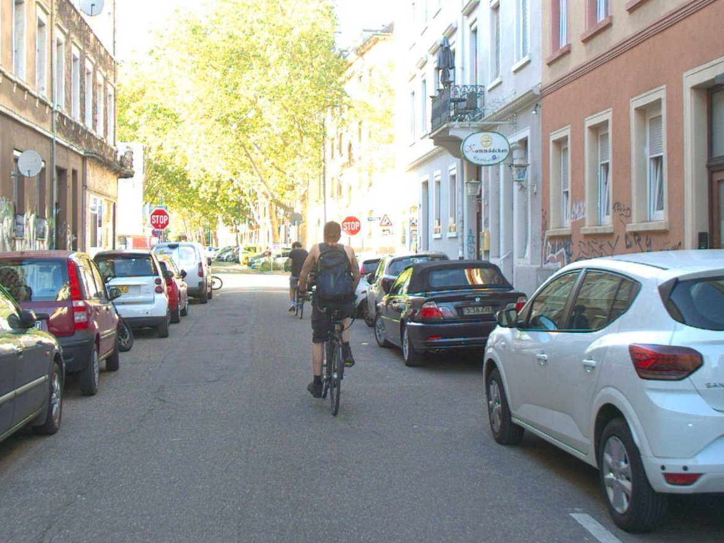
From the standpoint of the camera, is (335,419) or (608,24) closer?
(335,419)

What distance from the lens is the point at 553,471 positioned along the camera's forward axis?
7238mm

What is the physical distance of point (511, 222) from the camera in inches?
968

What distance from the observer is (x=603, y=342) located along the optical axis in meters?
6.30

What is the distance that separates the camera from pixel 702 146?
549 inches

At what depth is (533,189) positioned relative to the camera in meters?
22.0

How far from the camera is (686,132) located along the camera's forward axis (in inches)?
558

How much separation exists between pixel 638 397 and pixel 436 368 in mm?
7884

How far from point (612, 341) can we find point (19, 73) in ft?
71.9

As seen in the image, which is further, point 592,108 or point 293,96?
point 293,96

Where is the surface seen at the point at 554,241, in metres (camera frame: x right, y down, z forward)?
(3.85, -0.59, 20.46)

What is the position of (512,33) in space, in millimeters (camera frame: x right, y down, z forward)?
(3512, -5334, 23677)

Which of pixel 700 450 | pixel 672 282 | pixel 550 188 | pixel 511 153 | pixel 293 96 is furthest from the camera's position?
pixel 293 96

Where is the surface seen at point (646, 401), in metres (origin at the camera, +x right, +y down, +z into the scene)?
(1.56, 0.68, 5.65)

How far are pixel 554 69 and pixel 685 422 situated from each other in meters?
15.7

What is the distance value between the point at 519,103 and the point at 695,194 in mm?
8921

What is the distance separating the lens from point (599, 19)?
1810 cm

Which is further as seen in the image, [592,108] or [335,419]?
[592,108]

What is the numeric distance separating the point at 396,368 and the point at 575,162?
7.36 meters

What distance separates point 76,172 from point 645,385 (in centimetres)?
2908

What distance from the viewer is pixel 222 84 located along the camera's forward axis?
6632cm

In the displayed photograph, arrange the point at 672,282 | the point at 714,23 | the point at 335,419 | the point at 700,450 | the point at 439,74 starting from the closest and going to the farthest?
1. the point at 700,450
2. the point at 672,282
3. the point at 335,419
4. the point at 714,23
5. the point at 439,74

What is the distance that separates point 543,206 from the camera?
2123cm
